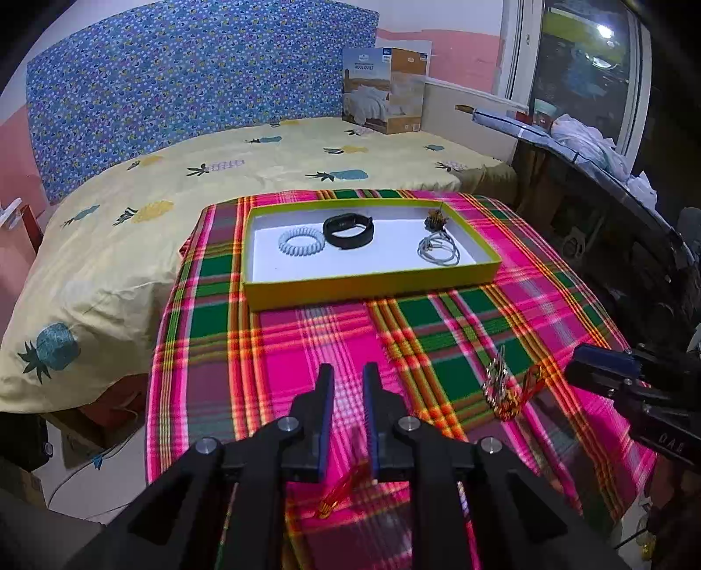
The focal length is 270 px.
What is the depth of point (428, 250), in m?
0.33
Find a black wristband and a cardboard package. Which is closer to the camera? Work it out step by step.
Black wristband: at (341, 222), depth: about 33.3 cm
Cardboard package: at (383, 80), depth: about 102.6 cm
Comparison: 33.3 < 102.6
Closer: black wristband
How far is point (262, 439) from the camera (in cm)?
6.7
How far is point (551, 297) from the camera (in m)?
0.29
